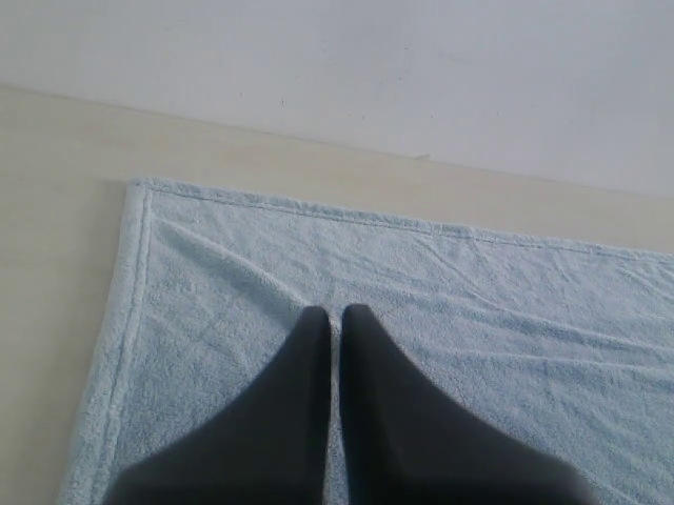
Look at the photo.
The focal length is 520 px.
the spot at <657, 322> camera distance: 50.7 centimetres
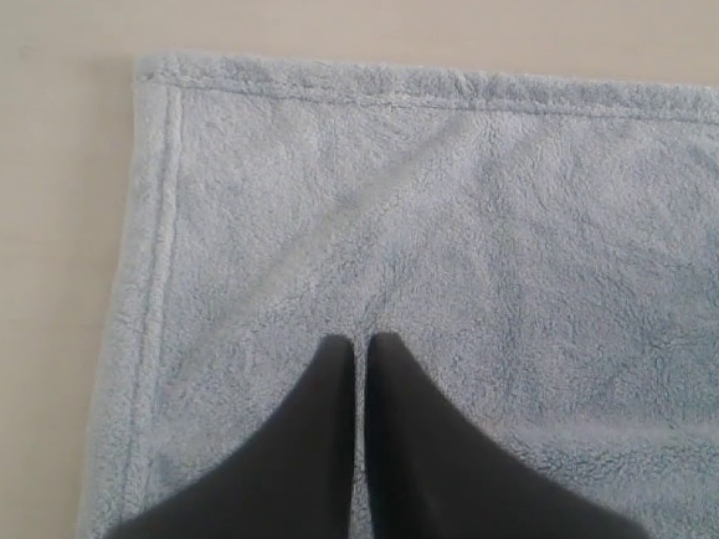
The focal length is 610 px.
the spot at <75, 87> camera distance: 28.0 centimetres
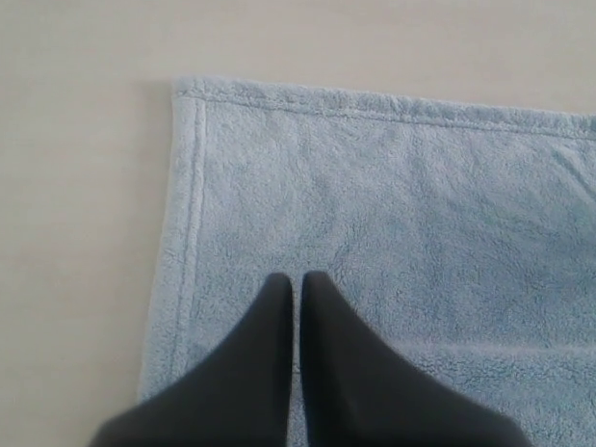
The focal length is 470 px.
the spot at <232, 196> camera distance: 27.9 centimetres
